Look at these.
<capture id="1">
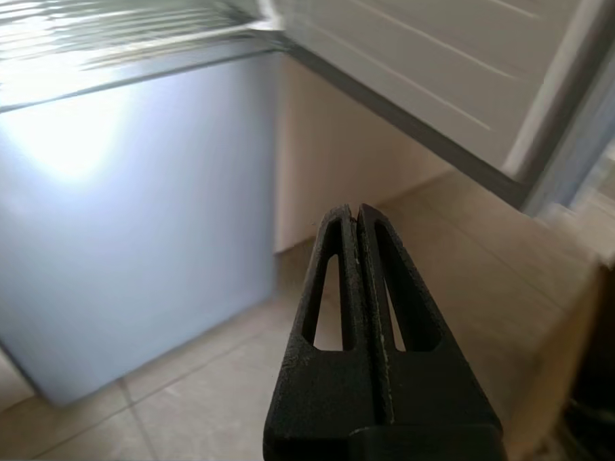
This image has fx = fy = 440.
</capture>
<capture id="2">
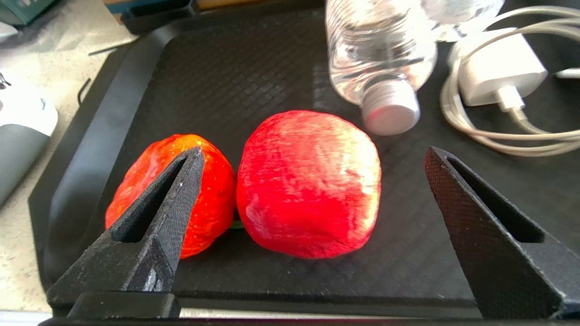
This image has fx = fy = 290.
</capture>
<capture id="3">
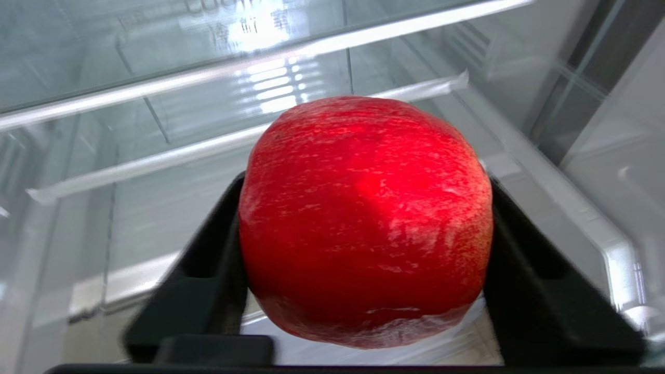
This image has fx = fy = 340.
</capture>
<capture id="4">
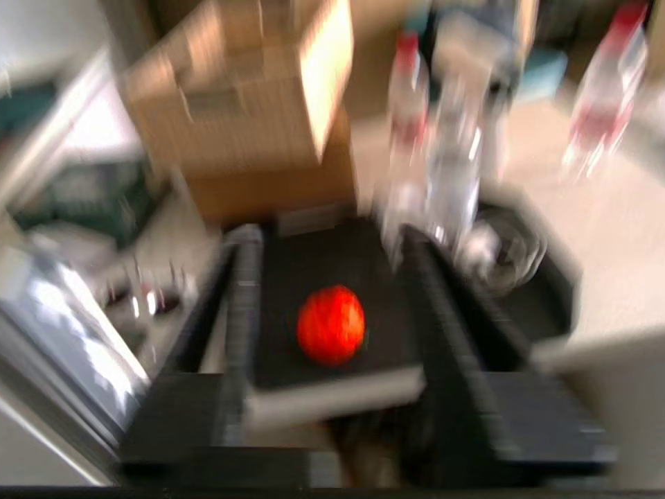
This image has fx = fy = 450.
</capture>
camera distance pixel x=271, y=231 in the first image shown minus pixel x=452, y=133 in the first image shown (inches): 24.8
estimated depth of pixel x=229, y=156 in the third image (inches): 15.0
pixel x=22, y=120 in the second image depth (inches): 11.2
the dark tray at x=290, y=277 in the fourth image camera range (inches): 26.6
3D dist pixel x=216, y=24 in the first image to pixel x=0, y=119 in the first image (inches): 13.5
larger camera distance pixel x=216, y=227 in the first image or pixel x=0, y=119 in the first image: pixel x=216, y=227 in the first image
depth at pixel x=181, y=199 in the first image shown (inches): 34.8
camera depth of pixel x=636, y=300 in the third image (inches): 10.1
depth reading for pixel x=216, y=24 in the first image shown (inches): 28.2
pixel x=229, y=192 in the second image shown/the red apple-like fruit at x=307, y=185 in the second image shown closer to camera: red apple-like fruit at x=307, y=185 in the second image shown
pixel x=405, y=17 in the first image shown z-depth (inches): 18.8
